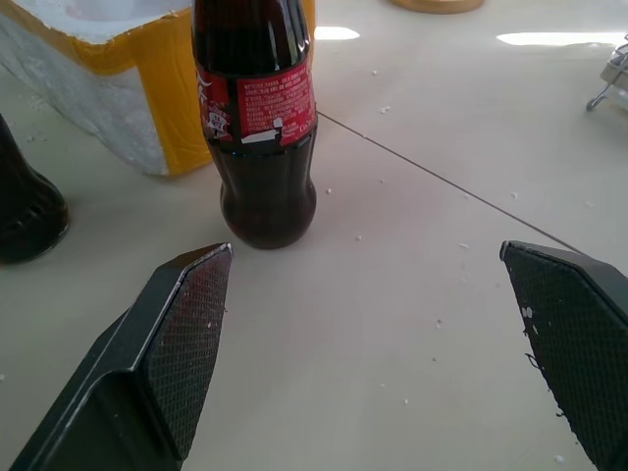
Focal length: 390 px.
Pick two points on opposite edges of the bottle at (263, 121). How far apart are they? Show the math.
True size: about 5.3 cm
Edge pixels: (203, 127), (316, 116)
Apparent size = sqrt((316 - 203)^2 + (127 - 116)^2) = 114 px
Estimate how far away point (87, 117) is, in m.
0.236
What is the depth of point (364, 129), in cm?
31.6
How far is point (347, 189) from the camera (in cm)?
27.3
